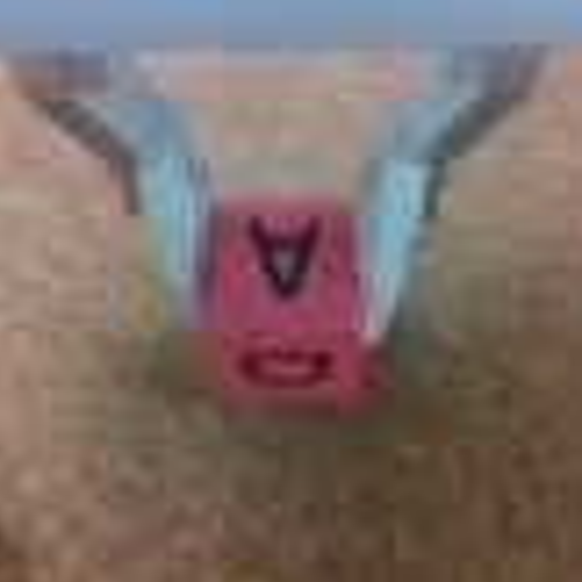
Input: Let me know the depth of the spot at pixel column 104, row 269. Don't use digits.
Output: nine inches
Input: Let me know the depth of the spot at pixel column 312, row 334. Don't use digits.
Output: seven inches
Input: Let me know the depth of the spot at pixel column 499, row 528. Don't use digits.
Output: seven inches
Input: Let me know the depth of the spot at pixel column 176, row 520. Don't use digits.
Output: seven inches
